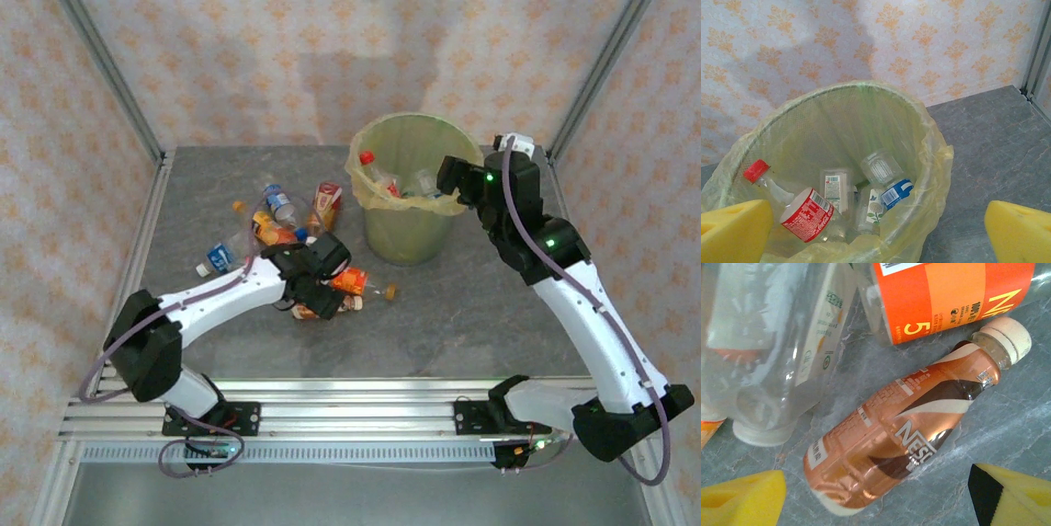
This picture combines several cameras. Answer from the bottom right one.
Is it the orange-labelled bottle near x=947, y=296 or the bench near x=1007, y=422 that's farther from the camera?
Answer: The bench
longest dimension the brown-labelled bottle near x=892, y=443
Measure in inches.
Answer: ~6.4 in
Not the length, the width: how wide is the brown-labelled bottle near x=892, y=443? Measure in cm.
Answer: ~4.9 cm
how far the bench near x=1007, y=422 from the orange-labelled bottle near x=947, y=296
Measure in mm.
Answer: ~115 mm
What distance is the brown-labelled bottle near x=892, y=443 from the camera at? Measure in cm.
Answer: ~12.4 cm
